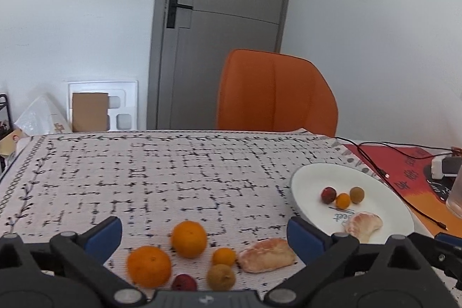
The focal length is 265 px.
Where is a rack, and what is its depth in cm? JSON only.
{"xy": [1, 102], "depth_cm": 133.6}
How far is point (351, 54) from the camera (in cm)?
108.3
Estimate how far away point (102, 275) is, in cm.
6.7
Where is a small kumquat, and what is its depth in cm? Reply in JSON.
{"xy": [225, 256], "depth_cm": 25.3}
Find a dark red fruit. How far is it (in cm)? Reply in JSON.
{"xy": [184, 283], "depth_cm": 21.8}
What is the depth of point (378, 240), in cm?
29.9
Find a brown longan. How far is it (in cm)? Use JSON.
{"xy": [221, 276], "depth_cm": 22.6}
